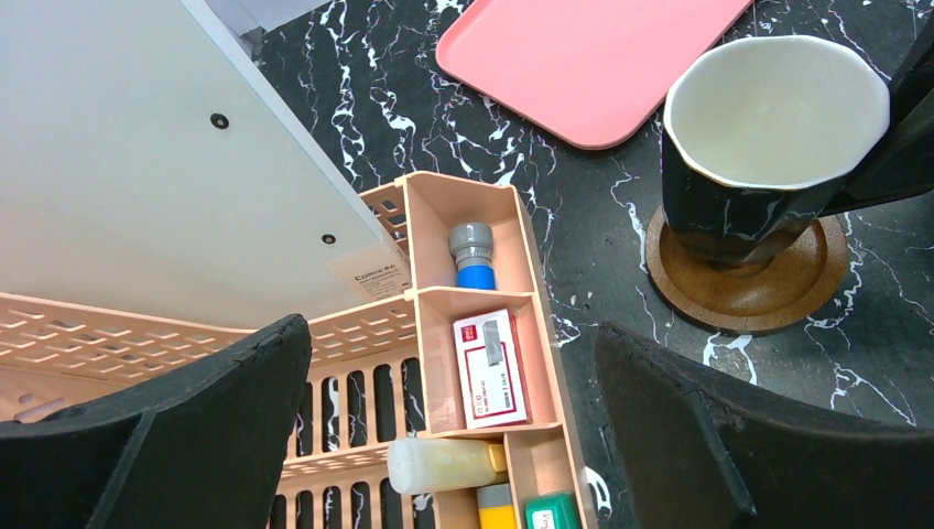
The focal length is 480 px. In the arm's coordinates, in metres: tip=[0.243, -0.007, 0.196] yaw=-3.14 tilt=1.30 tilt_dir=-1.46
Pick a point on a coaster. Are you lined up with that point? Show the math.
Coaster: pixel (753, 298)
Going straight down, the gripper lands at: (547, 395)
Gap right in the image ~ 0.123 m
Gap up in the image ~ 0.053 m
Image right, in the arm's axes = (cos(yaw), sin(yaw)) = (cos(-3.14), sin(-3.14)) = (-1.000, -0.002)
Image up, in the arm's axes = (-sin(yaw), cos(yaw)) = (0.002, -1.000)
Move = gap right * image right + gap up * image up = 0.123 * (-1.000, -0.002) + 0.053 * (0.002, -1.000) = (-0.123, -0.053) m
Goal = tip + move = (0.243, -0.007) + (-0.123, -0.053) = (0.120, -0.060) m
Distance to move = sqrt((-0.123)**2 + (-0.053)**2) = 0.134 m
Lined up (within 0.02 m)? 0.134 >= 0.02, so no
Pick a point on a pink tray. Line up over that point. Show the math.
Pink tray: pixel (578, 61)
Going straight down, the gripper lands at: (547, 395)
Gap right in the image ~ 0.041 m
Gap up in the image ~ 0.275 m
Image right, in the arm's axes = (cos(yaw), sin(yaw)) = (cos(-3.14), sin(-3.14)) = (-1.000, -0.002)
Image up, in the arm's axes = (-sin(yaw), cos(yaw)) = (0.002, -1.000)
Move = gap right * image right + gap up * image up = 0.041 * (-1.000, -0.002) + 0.275 * (0.002, -1.000) = (-0.040, -0.275) m
Goal = tip + move = (0.243, -0.007) + (-0.040, -0.275) = (0.203, -0.282) m
Distance to move = sqrt((-0.040)**2 + (-0.275)**2) = 0.278 m
Lined up before moving (within 0.02 m)? 0.278 >= 0.02, so no
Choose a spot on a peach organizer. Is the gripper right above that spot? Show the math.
Peach organizer: pixel (79, 352)
Going straight down, the gripper lands at: (547, 395)
Gap right in the image ~ -0.256 m
Gap up in the image ~ 0.021 m
Image right, in the arm's axes = (cos(yaw), sin(yaw)) = (cos(-3.14), sin(-3.14)) = (-1.000, -0.002)
Image up, in the arm's axes = (-sin(yaw), cos(yaw)) = (0.002, -1.000)
Move = gap right * image right + gap up * image up = -0.256 * (-1.000, -0.002) + 0.021 * (0.002, -1.000) = (0.256, -0.020) m
Goal = tip + move = (0.243, -0.007) + (0.256, -0.020) = (0.499, -0.027) m
Distance to move = sqrt(0.256**2 + (-0.020)**2) = 0.257 m
Lined up (within 0.02 m)? 0.257 >= 0.02, so no
